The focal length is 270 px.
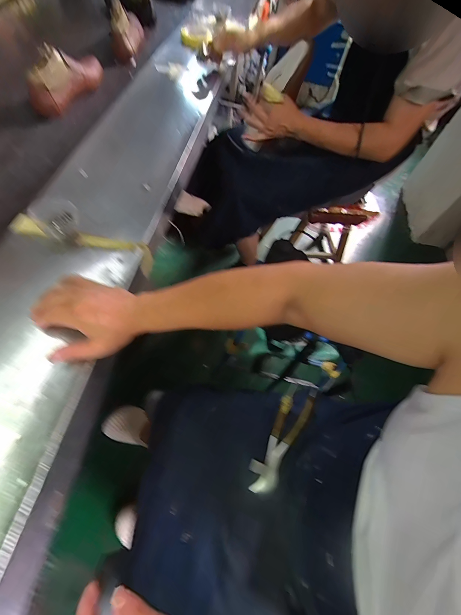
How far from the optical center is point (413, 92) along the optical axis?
62.8 cm

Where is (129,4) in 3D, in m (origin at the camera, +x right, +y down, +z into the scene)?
(-0.400, -1.197, 1.050)

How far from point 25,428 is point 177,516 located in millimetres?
283

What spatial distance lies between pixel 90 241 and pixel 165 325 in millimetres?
220

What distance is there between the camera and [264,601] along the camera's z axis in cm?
36.2

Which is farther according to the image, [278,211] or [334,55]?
[334,55]

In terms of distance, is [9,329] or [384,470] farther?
[9,329]

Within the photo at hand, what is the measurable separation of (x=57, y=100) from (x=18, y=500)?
84.4 cm

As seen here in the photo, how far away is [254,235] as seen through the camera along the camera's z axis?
1.013 meters

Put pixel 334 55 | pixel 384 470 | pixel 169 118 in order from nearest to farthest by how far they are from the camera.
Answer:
1. pixel 384 470
2. pixel 169 118
3. pixel 334 55

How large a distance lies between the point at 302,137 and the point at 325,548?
2.909 feet

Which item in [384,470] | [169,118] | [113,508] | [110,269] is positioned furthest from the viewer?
[113,508]

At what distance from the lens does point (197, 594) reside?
1.228ft

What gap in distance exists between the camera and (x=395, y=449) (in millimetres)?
262

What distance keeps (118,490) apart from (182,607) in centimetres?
59.8

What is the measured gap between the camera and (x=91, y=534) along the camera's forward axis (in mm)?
776

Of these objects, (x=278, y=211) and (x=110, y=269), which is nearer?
(x=110, y=269)

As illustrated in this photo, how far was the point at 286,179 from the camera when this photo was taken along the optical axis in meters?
0.917

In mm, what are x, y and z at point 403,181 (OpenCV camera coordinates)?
(1144, -838, 1762)

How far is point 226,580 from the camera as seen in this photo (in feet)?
1.247

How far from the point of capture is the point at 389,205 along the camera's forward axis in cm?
170.5

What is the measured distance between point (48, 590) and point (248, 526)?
726 millimetres

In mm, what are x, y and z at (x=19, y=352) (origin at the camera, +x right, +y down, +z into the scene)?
(-281, 60, 355)
